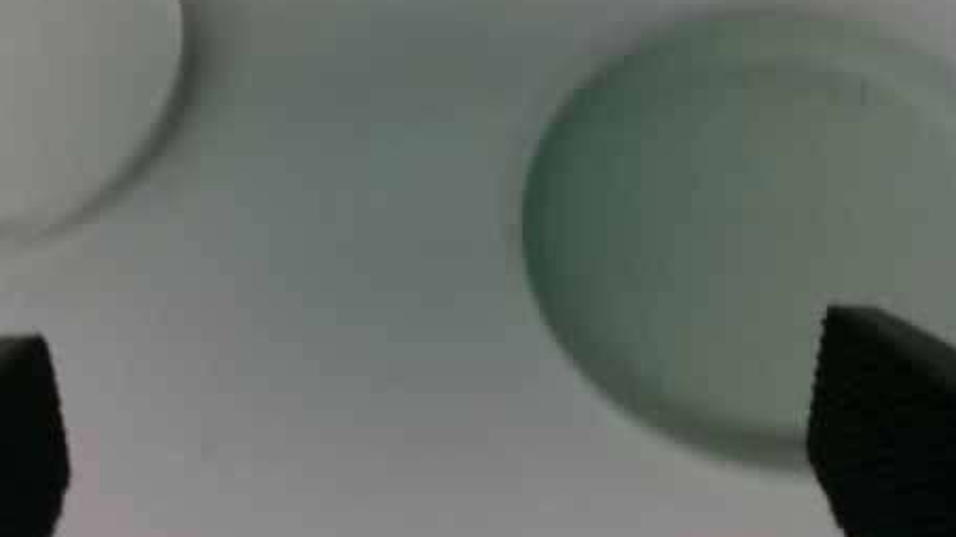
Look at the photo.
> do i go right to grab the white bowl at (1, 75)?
no
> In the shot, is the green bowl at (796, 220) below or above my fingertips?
The green bowl at (796, 220) appears above the fingertips in the shot.
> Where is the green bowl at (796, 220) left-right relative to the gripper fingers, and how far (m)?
For the green bowl at (796, 220): 0.146 metres right.
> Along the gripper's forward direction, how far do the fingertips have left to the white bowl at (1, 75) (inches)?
I'd say 14.0 inches.
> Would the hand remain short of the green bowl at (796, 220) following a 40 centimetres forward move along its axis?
no
